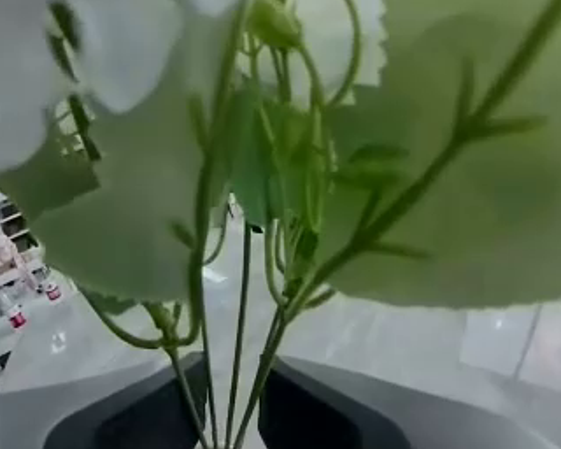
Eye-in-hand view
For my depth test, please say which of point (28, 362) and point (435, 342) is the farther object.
point (28, 362)
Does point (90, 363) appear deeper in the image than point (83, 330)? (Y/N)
N
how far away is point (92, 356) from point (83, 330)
0.110 meters
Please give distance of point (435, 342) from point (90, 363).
0.461 meters
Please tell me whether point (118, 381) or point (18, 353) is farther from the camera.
point (18, 353)
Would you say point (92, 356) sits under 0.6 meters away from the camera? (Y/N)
Y
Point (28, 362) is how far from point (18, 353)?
0.073 meters
